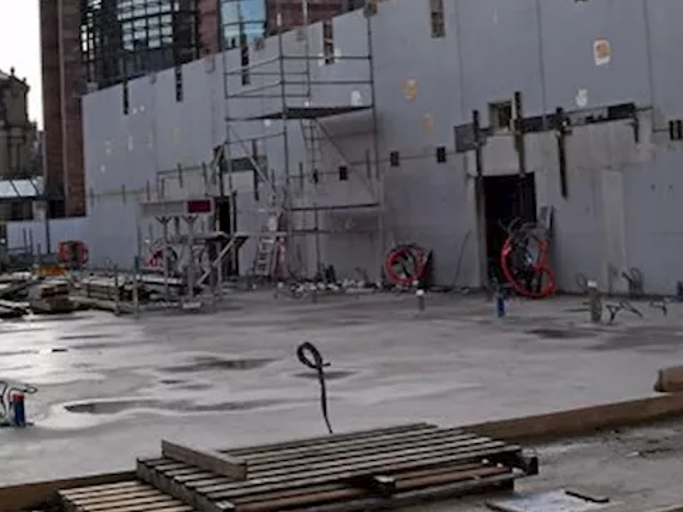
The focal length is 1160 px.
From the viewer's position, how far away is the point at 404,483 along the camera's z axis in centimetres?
759

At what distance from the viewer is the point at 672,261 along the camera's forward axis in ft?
70.0

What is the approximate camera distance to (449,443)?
8.40 meters

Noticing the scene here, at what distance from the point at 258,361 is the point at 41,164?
5673 cm

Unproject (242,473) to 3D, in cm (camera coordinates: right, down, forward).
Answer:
(-64, 138, 756)

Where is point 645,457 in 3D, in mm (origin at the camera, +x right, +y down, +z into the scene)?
(2276, 1502, 8845)

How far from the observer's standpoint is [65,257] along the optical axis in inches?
1845

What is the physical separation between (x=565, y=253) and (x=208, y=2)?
32.9 meters

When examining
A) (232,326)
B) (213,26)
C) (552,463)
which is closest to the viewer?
(552,463)

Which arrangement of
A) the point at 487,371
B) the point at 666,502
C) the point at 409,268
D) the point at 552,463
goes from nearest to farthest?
the point at 666,502, the point at 552,463, the point at 487,371, the point at 409,268

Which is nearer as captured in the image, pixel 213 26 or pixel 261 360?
pixel 261 360

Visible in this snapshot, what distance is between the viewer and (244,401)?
11829mm

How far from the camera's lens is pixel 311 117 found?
28.9m

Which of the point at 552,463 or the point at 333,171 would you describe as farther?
the point at 333,171

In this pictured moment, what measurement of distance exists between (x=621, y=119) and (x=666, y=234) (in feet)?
7.88

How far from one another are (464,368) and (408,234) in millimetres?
15035

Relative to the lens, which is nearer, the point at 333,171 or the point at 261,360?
the point at 261,360

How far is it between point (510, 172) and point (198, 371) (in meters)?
12.4

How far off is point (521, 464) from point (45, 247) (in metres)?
45.5

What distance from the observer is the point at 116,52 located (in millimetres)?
56138

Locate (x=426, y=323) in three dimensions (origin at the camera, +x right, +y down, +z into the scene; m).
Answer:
(1.41, 1.11, 19.41)

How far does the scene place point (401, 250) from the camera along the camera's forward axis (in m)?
27.6

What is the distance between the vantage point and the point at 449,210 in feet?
88.5
